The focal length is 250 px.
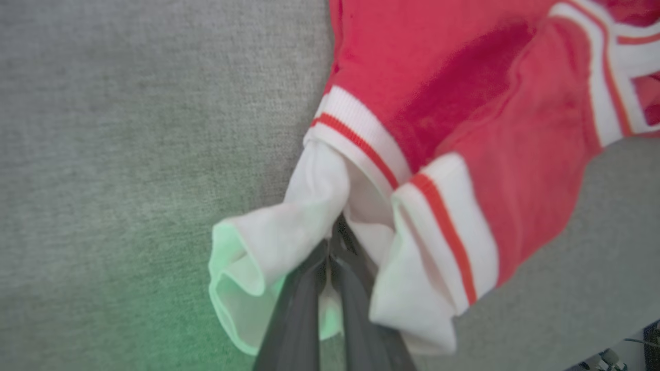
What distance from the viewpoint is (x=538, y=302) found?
113 mm

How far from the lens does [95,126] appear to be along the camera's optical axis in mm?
80

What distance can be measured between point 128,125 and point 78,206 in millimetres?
31

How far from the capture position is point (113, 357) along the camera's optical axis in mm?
83

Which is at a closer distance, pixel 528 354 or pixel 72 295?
pixel 72 295

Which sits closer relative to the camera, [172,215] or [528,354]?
[172,215]

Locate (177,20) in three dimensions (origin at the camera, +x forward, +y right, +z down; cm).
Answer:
(8.5, -5.2, -5.4)

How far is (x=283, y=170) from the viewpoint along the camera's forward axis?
0.298ft

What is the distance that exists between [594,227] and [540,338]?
0.196ft

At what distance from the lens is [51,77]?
0.078m

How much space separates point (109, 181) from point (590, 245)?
20.5cm

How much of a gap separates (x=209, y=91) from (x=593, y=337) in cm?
21.1

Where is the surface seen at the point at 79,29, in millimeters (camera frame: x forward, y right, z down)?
(80, -84, -50)

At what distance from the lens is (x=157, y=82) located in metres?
0.083

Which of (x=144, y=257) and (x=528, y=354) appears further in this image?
(x=528, y=354)

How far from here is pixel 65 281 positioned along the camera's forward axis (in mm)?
79

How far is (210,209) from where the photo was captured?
0.285 ft

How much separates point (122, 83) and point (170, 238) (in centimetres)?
5.4

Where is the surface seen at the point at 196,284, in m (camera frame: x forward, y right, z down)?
(0.087, -0.046, 0.037)

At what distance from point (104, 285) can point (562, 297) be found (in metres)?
0.191

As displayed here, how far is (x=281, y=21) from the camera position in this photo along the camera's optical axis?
92mm
